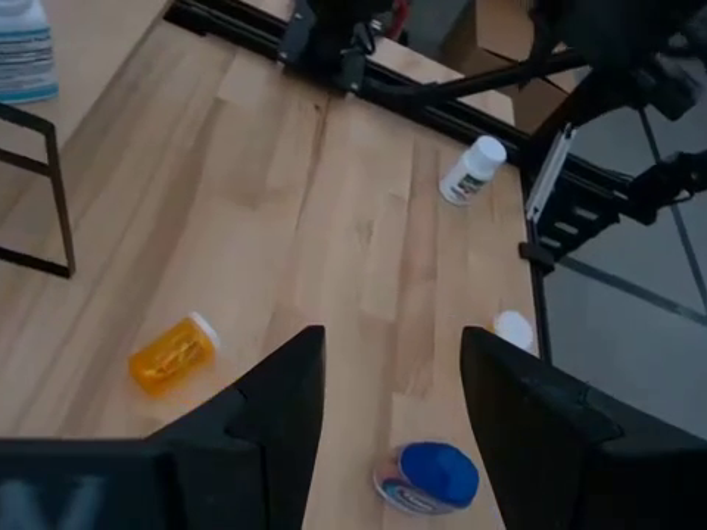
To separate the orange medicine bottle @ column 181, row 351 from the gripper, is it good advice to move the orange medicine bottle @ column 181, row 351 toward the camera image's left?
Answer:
yes
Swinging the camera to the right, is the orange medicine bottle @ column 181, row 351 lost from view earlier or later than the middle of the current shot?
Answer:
earlier
